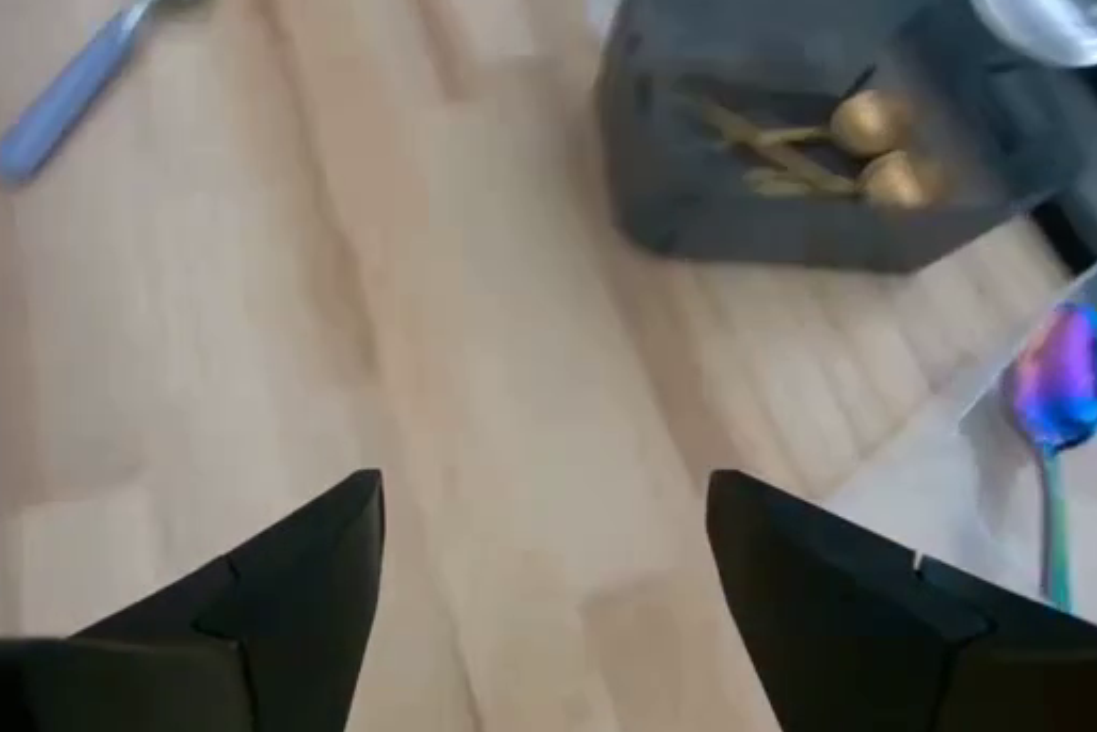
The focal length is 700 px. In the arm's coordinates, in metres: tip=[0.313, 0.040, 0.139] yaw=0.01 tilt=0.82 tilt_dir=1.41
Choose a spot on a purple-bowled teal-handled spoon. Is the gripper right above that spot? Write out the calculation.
Purple-bowled teal-handled spoon: at (1059, 389)
Going straight down, the gripper lands at: (444, 610)
Gap right in the picture: about 0.267 m
Gap up in the picture: about 0.094 m
Picture right, in the arm's axes = (cos(yaw), sin(yaw)) = (cos(0.01), sin(0.01)) = (1.000, 0.010)
Picture up, in the arm's axes = (-sin(yaw), cos(yaw)) = (-0.010, 1.000)
Move = gap right * picture right + gap up * picture up = 0.267 * (1.000, 0.010) + 0.094 * (-0.010, 1.000) = (0.266, 0.097) m
New position = tip + move = (0.313, 0.040) + (0.266, 0.097) = (0.579, 0.137) m
Length of the move = sqrt(0.266^2 + 0.097^2) = 0.283 m
Lined up (within 0.02 m)? 0.283 >= 0.02, so no
